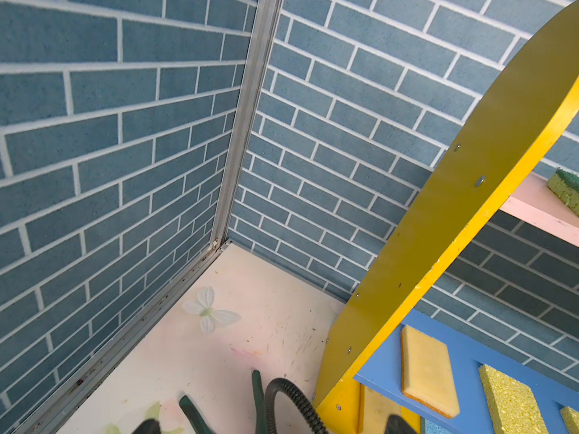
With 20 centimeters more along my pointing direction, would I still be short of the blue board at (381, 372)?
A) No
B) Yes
B
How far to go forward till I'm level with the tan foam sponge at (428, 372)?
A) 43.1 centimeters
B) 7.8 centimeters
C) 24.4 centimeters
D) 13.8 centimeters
C
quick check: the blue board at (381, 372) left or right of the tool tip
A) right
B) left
A
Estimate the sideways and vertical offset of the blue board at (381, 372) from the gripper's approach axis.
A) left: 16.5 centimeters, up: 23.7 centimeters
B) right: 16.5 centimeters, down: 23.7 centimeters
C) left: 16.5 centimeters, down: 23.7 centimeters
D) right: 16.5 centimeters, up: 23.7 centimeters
B
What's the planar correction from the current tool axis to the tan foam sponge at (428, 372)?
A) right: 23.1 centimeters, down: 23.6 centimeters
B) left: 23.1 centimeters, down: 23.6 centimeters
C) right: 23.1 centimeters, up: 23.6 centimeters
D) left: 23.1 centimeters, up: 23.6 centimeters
A
